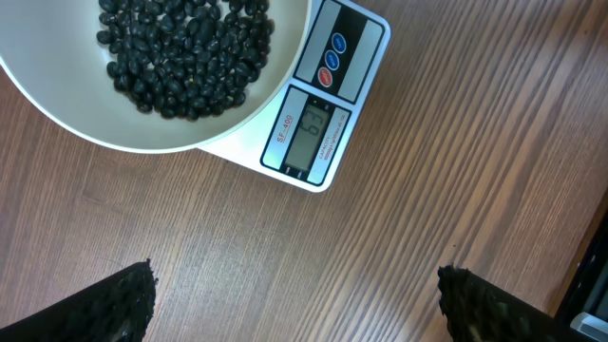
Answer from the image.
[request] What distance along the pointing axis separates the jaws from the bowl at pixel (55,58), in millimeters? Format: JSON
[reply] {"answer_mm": 124}
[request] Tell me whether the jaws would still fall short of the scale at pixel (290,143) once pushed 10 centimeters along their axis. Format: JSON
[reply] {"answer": true}
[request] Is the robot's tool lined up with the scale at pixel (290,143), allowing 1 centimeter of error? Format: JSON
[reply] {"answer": false}
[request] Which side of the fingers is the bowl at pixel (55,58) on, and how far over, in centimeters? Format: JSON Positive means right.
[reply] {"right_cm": -15.0}
